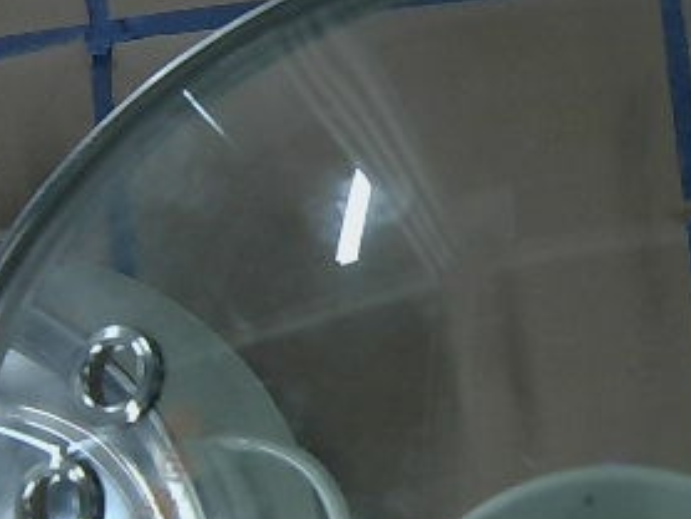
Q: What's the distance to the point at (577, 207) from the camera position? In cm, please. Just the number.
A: 45
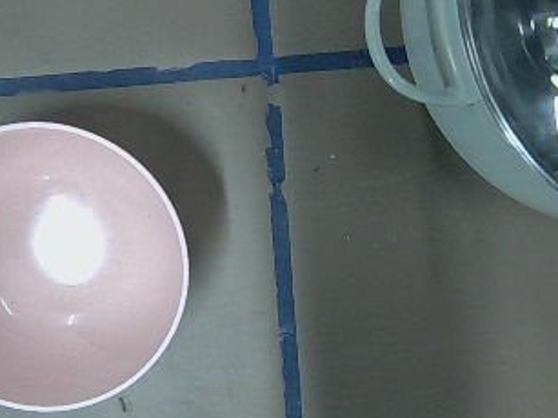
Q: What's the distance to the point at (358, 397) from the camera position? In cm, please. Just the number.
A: 51
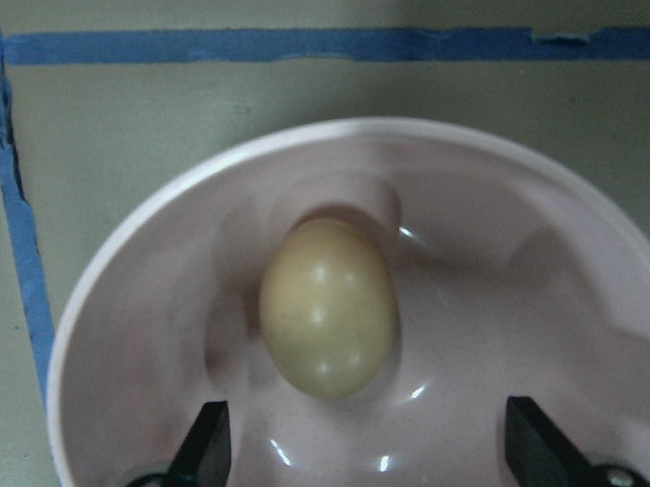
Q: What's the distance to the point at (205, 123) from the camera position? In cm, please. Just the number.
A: 16
